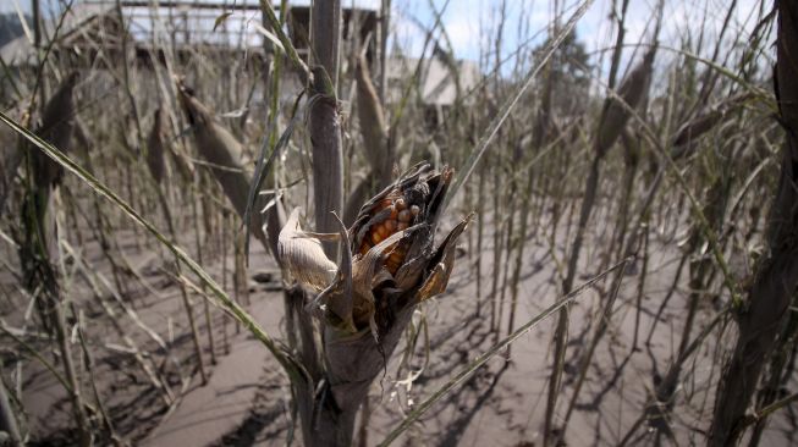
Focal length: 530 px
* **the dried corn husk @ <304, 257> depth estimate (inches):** 15.1
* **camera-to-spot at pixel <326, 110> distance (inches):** 18.1
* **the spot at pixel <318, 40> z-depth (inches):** 17.8
